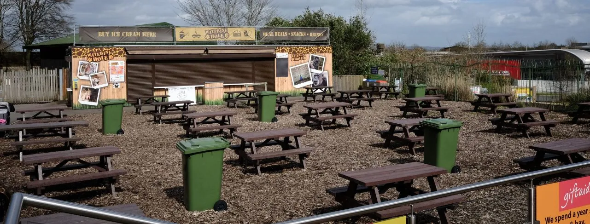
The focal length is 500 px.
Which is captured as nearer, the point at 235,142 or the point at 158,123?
the point at 235,142

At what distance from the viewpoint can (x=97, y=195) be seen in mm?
7395

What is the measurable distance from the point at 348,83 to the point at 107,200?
68.6 feet

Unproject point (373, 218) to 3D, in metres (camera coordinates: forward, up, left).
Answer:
(5.44, -1.15, -0.85)

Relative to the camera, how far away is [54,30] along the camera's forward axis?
44188 millimetres

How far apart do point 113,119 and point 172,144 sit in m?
2.45

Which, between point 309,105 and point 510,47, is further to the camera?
point 510,47

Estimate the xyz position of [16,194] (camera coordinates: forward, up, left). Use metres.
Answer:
(2.47, -0.41, 1.37)

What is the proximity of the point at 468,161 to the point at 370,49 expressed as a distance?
25.9m

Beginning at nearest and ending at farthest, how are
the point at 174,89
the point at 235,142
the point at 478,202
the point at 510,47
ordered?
the point at 478,202
the point at 235,142
the point at 174,89
the point at 510,47

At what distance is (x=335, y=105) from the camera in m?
14.1

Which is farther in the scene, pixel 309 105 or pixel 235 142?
pixel 309 105

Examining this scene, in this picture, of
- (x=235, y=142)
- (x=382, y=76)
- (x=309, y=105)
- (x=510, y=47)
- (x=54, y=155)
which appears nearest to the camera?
(x=54, y=155)

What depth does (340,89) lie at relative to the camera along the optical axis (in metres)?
26.8

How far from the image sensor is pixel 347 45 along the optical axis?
105 feet

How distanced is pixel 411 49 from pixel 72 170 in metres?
37.4

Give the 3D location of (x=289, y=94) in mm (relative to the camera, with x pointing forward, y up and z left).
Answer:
(23953, 833, 263)

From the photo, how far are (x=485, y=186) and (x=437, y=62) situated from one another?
67.3 feet

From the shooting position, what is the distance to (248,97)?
65.6ft

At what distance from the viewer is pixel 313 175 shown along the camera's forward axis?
848 centimetres

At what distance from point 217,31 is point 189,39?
4.42ft

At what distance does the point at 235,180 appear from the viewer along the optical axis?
8227 millimetres

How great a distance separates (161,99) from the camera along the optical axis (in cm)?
2086
